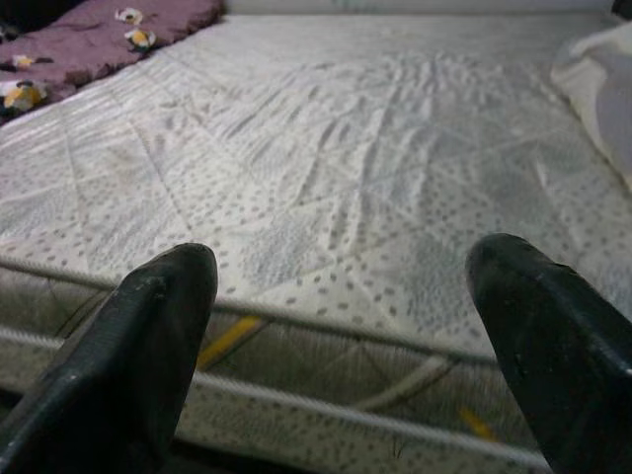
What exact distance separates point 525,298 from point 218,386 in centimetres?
31.4

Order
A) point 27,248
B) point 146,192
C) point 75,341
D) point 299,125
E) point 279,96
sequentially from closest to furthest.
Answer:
point 75,341 → point 27,248 → point 146,192 → point 299,125 → point 279,96

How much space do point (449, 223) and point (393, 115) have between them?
0.289 metres

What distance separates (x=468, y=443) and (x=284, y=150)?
1.299 ft

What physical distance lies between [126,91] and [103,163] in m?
0.330

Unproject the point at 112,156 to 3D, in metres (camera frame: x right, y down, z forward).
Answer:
(-0.286, -0.114, 0.557)

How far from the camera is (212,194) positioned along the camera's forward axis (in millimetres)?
460

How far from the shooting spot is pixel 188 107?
2.287 ft

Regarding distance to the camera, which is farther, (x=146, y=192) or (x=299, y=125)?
(x=299, y=125)

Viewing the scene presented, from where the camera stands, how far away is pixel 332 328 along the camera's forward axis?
0.305m

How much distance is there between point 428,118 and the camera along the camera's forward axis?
0.614m

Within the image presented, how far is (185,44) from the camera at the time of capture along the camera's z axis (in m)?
1.096

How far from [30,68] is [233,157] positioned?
70.9 cm

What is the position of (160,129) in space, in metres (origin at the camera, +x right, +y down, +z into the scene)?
(-0.245, -0.169, 0.626)

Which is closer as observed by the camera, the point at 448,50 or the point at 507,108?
the point at 507,108

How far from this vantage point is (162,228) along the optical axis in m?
0.413

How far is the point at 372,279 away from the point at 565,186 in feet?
0.919

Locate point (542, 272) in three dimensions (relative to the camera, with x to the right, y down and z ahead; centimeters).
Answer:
(4.1, 0.6, 7.4)

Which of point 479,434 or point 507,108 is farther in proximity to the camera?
point 507,108

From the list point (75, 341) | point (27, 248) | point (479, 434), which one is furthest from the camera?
point (27, 248)

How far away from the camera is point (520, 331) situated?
7.8 centimetres

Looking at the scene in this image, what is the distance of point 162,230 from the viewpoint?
16.12 inches

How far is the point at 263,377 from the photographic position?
32.6 centimetres
